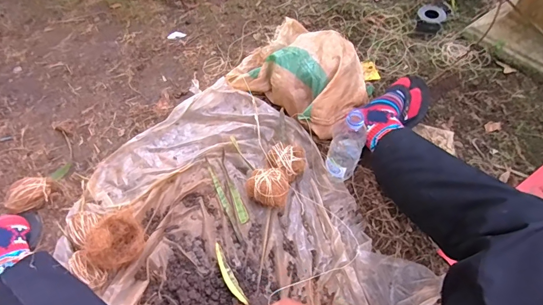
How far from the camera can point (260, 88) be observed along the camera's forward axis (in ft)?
3.21

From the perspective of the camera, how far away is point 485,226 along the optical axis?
1.658 ft

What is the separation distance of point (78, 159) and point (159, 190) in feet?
0.80

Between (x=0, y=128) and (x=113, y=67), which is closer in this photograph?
(x=0, y=128)

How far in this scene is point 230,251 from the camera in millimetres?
763

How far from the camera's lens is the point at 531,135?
36.00 inches

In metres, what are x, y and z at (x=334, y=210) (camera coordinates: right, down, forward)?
(0.142, 0.131, 0.817)

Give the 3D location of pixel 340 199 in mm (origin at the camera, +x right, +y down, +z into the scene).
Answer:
(157, 108, 824)

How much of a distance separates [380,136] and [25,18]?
1.26m

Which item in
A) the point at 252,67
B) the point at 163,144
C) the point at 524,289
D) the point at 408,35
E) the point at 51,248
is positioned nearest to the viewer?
the point at 524,289

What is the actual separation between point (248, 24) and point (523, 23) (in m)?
0.83

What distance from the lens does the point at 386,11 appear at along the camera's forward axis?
125.7cm

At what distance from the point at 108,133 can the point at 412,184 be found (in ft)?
2.47

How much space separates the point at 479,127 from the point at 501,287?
24.10 inches

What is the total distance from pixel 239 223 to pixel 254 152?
0.635 feet

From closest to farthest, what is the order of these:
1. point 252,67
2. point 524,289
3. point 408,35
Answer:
point 524,289, point 252,67, point 408,35

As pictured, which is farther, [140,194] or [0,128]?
[0,128]

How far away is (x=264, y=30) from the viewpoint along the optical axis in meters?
1.21

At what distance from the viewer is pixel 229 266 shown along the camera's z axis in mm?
735

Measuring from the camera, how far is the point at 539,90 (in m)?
1.02

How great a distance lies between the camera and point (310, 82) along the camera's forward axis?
2.926 ft

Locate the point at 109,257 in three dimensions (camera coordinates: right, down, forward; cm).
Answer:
(-31.4, 20.4, 69.7)

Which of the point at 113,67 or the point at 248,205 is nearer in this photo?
the point at 248,205
